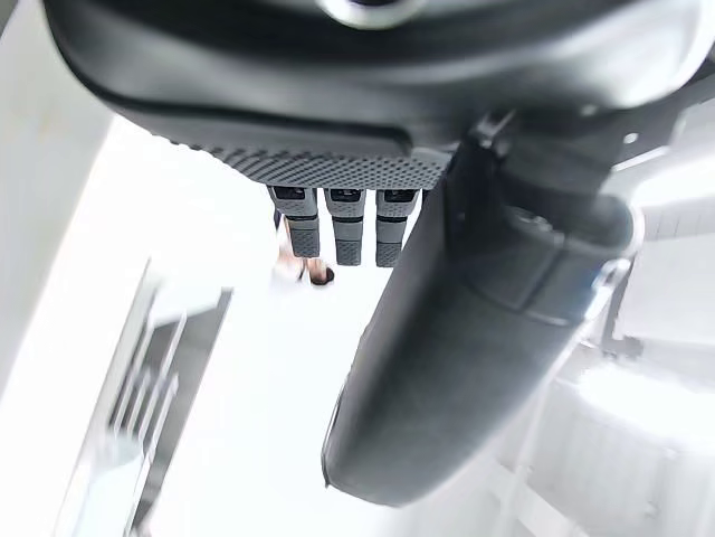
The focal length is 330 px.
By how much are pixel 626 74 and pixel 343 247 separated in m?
0.155

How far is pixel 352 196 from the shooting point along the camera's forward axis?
13.5 centimetres

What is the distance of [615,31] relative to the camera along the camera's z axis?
0.114 ft

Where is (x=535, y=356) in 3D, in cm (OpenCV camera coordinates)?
(2.4, 1.1, 5.0)

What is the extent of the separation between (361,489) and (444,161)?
0.234 feet

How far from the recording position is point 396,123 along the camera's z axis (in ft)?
0.155

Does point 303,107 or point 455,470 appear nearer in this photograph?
point 303,107

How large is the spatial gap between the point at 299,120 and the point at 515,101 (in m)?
0.029

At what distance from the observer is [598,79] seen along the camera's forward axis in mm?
39

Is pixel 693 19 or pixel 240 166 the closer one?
pixel 693 19

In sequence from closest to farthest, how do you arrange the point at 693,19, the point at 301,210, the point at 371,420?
the point at 693,19 → the point at 371,420 → the point at 301,210

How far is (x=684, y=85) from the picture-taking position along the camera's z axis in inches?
1.66

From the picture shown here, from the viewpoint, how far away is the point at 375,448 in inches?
2.56

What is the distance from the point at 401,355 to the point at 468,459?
0.028 m

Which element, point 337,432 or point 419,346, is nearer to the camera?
point 419,346

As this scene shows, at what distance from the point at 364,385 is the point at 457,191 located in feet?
0.124

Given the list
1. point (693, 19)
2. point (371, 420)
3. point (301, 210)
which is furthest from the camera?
point (301, 210)

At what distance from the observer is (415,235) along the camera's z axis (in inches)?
2.11

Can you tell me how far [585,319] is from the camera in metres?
0.048

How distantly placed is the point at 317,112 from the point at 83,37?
0.089 feet

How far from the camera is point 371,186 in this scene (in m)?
0.089

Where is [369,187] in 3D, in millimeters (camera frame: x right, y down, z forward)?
(-1, -27, 91)

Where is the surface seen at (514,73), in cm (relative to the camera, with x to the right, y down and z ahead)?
(1.6, -2.4, 3.8)
